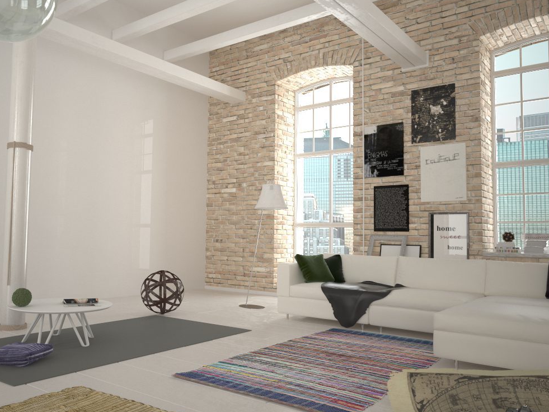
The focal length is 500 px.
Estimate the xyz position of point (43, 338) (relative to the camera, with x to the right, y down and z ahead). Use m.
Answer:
(-2.10, 1.22, 4.34)

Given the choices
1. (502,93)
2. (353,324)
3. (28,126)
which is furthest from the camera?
(502,93)

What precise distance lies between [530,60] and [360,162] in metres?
2.61

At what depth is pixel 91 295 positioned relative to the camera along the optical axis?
727 cm

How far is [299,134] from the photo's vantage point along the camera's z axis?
369 inches

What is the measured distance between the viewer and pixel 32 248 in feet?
21.2

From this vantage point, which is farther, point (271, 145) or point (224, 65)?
point (224, 65)

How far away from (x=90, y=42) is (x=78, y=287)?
3.49m

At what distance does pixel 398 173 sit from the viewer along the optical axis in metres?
7.58

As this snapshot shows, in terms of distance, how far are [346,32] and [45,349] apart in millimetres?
6656

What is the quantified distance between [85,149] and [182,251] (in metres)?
2.70

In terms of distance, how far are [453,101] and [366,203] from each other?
184 cm

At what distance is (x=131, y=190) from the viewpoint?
800 cm

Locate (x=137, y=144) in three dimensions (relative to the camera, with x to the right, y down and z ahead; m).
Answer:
(-2.29, -1.04, 8.13)

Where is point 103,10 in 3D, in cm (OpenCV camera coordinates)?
(-269, -310, 761)

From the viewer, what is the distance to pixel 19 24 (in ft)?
7.33

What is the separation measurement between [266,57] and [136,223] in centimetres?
377

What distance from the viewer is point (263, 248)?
8.81 m

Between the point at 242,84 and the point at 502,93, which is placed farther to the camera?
the point at 242,84

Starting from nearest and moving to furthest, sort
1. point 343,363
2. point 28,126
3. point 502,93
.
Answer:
point 343,363 < point 28,126 < point 502,93

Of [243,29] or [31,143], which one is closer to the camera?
[31,143]

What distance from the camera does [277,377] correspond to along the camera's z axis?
139 inches

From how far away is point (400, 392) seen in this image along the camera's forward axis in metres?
3.03
